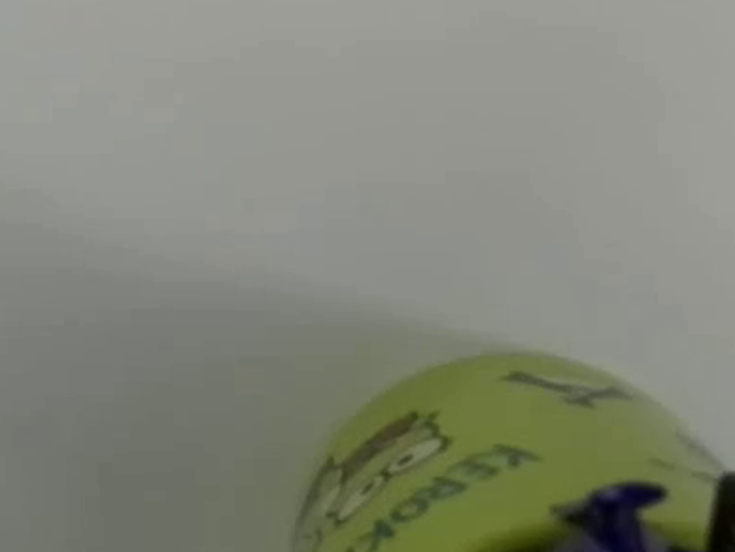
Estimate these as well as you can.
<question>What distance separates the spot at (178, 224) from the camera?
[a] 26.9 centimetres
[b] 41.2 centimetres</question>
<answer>a</answer>
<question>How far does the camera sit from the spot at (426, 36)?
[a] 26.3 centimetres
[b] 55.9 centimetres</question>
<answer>a</answer>
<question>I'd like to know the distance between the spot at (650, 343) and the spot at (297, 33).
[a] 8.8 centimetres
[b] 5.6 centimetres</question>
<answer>a</answer>
